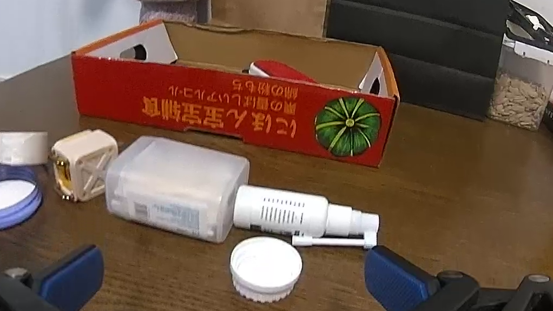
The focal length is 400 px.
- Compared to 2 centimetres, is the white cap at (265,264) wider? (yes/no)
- yes
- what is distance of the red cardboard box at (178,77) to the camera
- approximately 36.7 centimetres
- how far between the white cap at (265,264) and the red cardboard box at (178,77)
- approximately 21.1 centimetres
